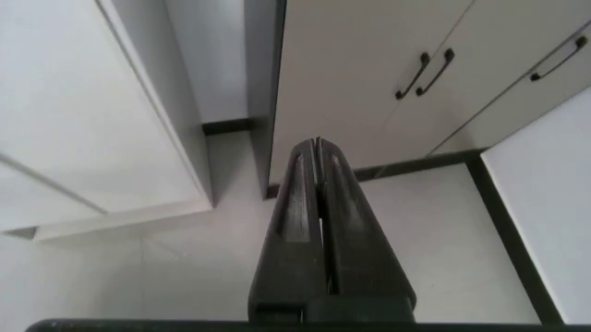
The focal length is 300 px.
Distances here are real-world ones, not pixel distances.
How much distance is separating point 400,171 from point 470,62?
62.2cm

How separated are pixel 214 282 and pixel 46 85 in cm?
79.3

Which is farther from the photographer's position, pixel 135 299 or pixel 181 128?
pixel 135 299

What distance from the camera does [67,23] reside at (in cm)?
34.9

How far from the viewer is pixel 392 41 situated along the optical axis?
0.529 metres

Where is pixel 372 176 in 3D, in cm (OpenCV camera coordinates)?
(31.5, 5.0, 121.5)

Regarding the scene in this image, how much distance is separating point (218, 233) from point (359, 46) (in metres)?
0.812

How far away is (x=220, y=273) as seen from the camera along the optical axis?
40.72 inches

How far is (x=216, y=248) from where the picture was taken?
105.8 centimetres

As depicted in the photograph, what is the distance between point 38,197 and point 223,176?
1.765ft

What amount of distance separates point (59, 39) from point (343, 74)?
17.10 inches

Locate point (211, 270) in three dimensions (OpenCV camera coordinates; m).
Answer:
(-0.284, 0.366, 1.032)

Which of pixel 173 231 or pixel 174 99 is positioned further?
pixel 173 231

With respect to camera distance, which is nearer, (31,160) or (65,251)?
(31,160)

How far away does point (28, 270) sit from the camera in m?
0.942

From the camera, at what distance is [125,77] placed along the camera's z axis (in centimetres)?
44.6

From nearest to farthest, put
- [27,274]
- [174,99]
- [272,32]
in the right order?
[272,32], [174,99], [27,274]

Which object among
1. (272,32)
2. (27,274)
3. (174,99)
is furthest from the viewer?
(27,274)

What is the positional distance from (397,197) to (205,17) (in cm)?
93.9

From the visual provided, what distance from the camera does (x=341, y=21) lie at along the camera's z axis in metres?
0.454

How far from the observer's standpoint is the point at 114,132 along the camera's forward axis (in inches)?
22.31

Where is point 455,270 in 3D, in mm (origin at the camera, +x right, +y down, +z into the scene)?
(626, 415, 1165)

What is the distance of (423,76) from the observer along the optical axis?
66.7 centimetres
